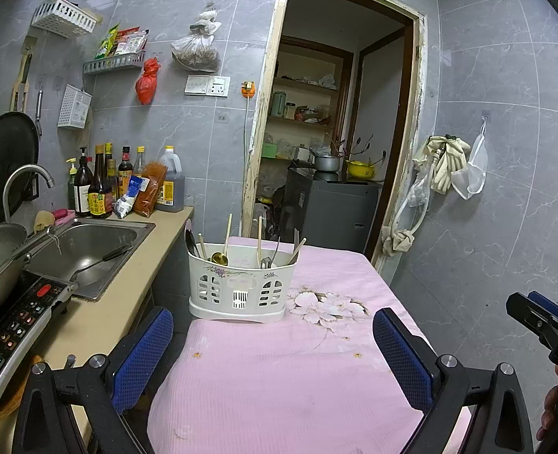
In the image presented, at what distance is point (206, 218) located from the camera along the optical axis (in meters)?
1.009

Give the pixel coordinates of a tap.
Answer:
[6,193]

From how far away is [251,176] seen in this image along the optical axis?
98.2cm

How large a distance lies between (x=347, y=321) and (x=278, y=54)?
2.368 metres

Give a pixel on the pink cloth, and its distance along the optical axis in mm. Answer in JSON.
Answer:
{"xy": [277, 391], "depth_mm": 291}

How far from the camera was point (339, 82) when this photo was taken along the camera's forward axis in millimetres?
1991

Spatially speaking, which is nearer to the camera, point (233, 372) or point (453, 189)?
point (233, 372)

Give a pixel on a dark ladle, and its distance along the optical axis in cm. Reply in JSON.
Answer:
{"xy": [190, 241], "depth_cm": 38.8}

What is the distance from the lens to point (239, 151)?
3.060ft

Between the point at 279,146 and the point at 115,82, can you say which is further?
the point at 279,146

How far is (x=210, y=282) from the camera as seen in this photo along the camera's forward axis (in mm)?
389

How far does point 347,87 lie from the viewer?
1.970 meters

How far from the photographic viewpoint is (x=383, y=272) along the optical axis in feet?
4.054

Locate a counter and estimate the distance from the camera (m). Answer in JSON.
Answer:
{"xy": [118, 312], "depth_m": 0.359}

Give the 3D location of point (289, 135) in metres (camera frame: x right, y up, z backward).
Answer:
(0.107, 0.884, -2.235)

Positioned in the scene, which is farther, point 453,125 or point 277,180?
point 277,180

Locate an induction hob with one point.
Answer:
(13,332)

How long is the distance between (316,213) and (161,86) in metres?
1.090

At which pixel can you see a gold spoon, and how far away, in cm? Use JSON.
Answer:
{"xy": [219, 258], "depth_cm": 38.1}

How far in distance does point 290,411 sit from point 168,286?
3.283ft

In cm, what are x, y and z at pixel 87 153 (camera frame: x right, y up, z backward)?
(-73.6, 29.7, -69.3)

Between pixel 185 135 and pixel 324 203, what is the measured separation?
890mm

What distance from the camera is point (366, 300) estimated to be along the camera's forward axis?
22.10 inches
